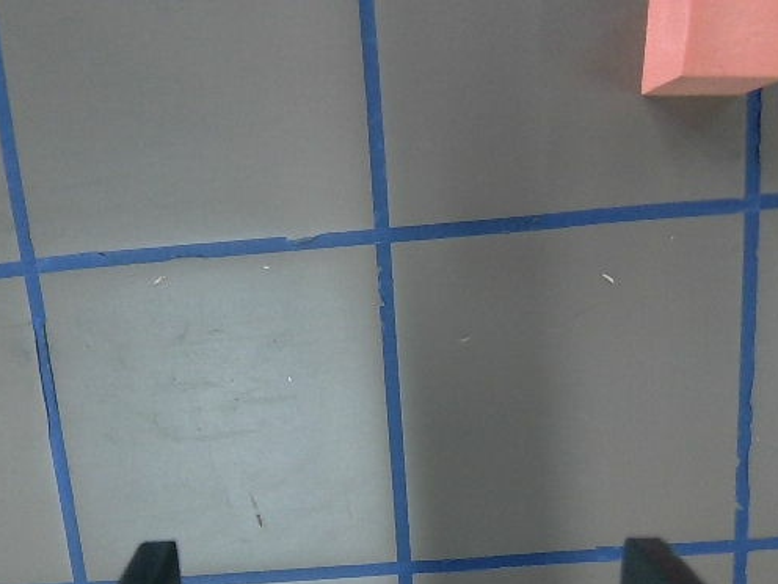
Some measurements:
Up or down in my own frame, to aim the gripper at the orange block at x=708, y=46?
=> up
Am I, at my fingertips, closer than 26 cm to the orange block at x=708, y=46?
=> no
